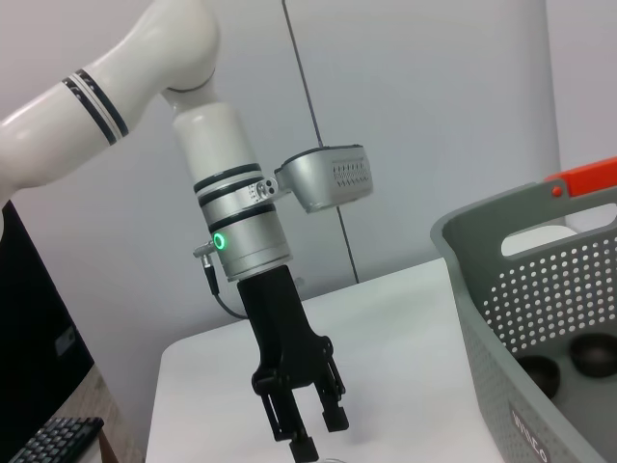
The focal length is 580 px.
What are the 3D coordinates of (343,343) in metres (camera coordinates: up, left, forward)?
(-0.131, -0.035, 0.703)

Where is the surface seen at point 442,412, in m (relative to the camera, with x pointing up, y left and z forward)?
(-0.169, -0.123, 0.562)

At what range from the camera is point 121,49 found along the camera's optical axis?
435 millimetres

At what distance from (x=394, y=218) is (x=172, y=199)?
30.5 cm

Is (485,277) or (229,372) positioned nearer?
(485,277)

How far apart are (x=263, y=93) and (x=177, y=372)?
0.369m

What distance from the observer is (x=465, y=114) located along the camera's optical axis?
769mm

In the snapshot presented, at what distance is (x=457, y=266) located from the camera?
0.446m

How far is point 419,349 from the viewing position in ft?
2.147

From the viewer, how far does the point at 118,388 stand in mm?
879

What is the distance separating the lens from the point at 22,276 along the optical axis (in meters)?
0.869

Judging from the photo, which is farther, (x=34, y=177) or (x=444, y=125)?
(x=444, y=125)

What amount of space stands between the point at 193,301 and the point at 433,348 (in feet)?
1.171

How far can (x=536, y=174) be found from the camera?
2.679ft

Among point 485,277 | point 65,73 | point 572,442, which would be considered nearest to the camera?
point 572,442

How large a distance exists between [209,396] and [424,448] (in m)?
0.270

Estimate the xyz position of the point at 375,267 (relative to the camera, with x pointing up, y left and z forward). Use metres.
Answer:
(-0.047, -0.089, 0.847)

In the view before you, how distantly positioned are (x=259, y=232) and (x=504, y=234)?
22.8 cm

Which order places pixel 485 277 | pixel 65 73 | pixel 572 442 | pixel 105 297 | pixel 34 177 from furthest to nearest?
pixel 105 297 → pixel 65 73 → pixel 485 277 → pixel 34 177 → pixel 572 442

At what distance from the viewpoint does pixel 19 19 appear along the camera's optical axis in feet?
2.170

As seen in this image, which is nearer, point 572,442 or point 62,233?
point 572,442

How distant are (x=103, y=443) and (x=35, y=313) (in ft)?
0.903

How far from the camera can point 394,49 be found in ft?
2.373
